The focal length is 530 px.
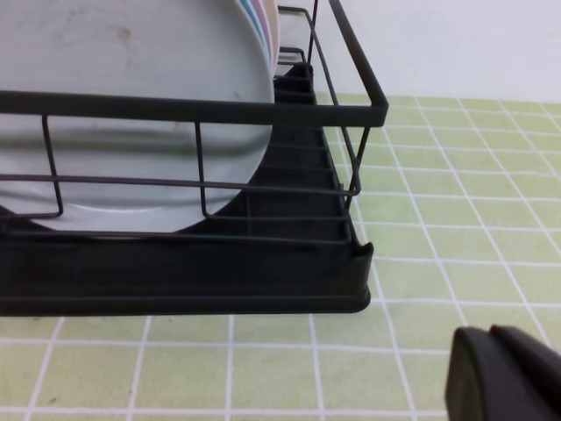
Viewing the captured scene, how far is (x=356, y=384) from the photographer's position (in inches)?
11.88

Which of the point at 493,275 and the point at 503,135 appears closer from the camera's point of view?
the point at 493,275

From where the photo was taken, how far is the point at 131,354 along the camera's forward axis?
0.301 meters

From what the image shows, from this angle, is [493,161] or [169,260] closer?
[169,260]

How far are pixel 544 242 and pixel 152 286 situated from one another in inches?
11.91

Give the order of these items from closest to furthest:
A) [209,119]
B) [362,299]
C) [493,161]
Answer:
[209,119] < [362,299] < [493,161]

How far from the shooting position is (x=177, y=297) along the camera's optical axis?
0.328m

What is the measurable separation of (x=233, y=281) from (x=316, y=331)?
6.2cm

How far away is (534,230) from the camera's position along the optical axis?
432 mm

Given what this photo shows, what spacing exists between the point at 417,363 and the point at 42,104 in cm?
24.8

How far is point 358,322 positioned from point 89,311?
165 mm

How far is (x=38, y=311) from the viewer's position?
1.037ft

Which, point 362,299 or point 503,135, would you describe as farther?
point 503,135

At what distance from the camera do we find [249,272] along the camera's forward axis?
0.349 meters

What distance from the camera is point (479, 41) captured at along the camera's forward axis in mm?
572

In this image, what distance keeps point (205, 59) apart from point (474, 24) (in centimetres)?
36.1

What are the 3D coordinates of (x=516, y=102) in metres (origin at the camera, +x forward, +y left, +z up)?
(0.617, -0.282, 0.142)

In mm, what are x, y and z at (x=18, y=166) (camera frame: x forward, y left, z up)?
(354, 166, 39)

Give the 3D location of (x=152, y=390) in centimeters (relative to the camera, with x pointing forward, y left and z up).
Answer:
(28.5, 6.3, -8.7)

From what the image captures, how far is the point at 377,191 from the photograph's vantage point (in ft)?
1.484

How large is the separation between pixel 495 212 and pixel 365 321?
18.1 cm

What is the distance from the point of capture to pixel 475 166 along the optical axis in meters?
0.502

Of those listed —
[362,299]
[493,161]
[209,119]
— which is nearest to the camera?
[209,119]
